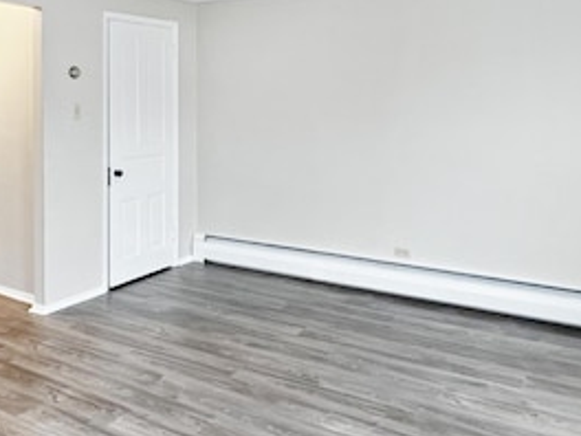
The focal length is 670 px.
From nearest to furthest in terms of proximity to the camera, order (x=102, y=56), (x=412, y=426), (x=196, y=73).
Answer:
(x=412, y=426)
(x=102, y=56)
(x=196, y=73)

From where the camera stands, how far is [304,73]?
5786mm

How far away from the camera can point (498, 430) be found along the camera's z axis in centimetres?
323

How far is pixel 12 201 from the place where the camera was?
201 inches

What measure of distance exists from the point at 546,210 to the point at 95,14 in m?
3.55

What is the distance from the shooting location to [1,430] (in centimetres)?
291

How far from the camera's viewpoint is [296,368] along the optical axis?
3.87 metres

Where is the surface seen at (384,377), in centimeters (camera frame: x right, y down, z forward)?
(50, 89, 382)

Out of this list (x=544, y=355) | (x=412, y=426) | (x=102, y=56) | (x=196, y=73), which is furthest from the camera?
(x=196, y=73)

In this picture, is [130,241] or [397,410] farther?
[130,241]

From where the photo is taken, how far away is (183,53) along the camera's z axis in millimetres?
6153

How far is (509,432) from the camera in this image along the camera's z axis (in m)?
3.22

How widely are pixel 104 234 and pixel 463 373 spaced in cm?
291

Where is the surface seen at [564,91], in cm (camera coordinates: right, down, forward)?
(179, -83, 482)

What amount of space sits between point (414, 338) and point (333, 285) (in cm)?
134

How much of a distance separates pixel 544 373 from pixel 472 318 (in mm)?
1042

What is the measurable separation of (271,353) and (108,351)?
100cm

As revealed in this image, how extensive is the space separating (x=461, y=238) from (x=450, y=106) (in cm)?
98

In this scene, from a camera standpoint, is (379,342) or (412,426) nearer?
(412,426)

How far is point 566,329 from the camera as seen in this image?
4.83 meters

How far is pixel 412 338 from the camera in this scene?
453cm

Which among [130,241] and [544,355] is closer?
[544,355]

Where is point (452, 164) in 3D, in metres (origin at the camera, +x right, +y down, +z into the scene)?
(1.16, -0.39, 5.22)
